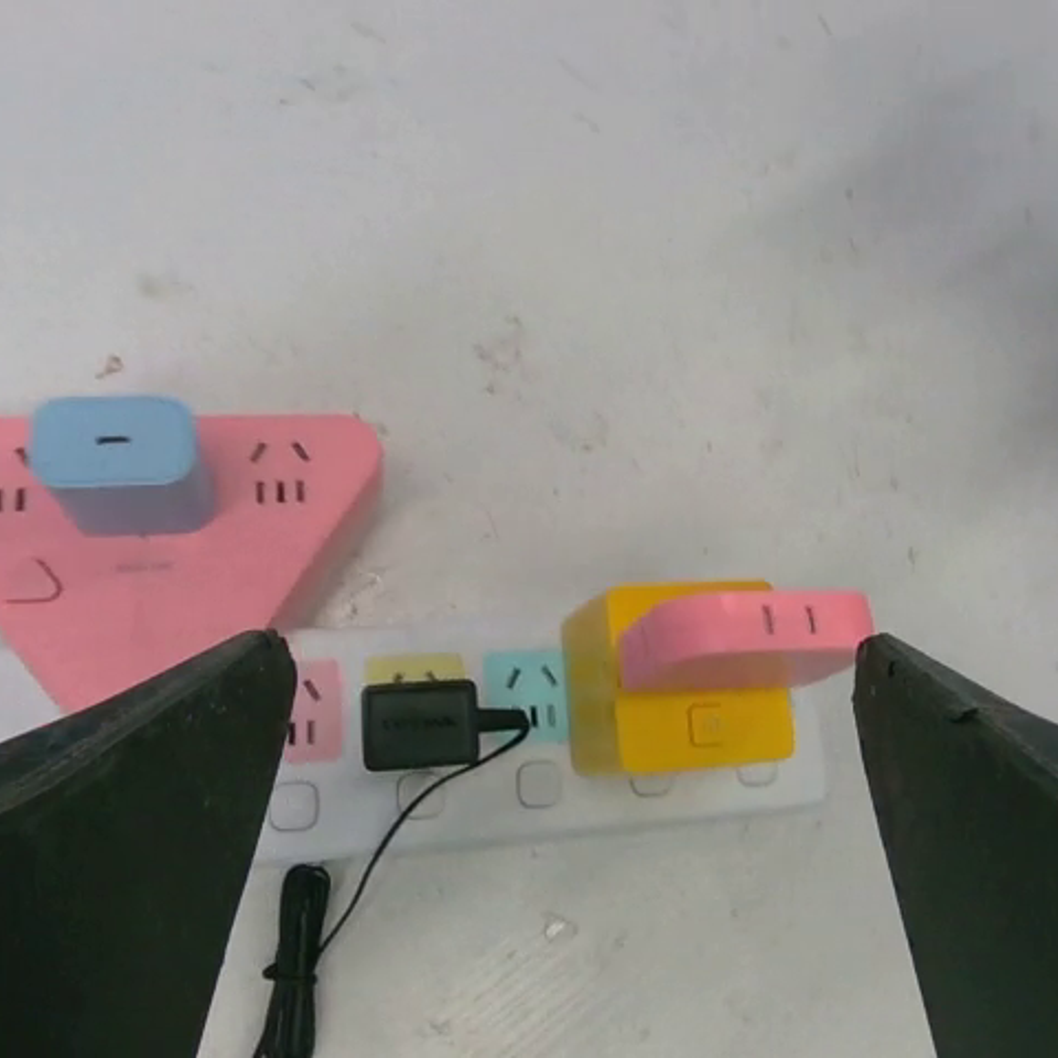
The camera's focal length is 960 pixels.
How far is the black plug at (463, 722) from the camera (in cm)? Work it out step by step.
Physical span ≈ 5.0 cm
Edge pixels: (363, 729), (528, 719)
Span in pixels = √((528 - 363)² + (729 - 719)²) = 165 px
Depth = focal length × physical span / span in pixels = 960 × 5.0 / 165 = 29.1 cm
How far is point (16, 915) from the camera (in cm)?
8.1
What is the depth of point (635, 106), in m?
0.455
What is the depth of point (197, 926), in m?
0.116
